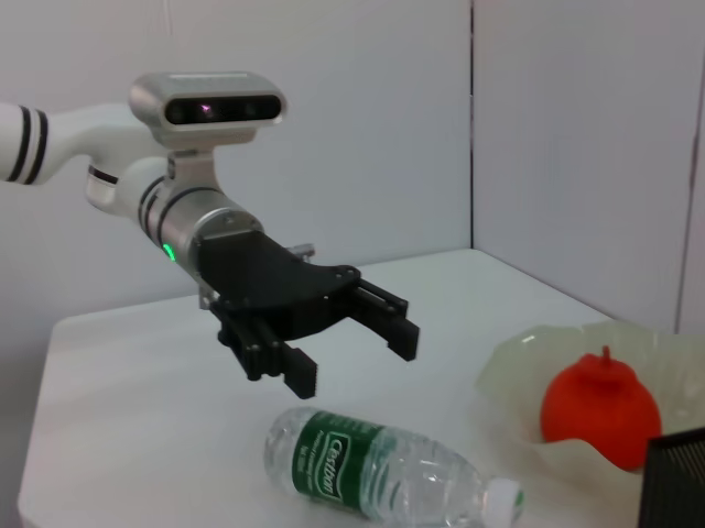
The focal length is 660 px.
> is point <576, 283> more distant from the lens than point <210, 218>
Yes
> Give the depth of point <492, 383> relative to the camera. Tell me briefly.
Point <492, 383> sits 21 inches from the camera.
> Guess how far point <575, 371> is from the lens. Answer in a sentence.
The distance between the camera and point <575, 371> comes out to 20 inches.
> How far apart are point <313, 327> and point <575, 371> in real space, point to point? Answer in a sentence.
A straight line from point <313, 327> to point <575, 371> would be 9 inches long.
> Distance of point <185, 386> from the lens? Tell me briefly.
Point <185, 386> sits 26 inches from the camera.
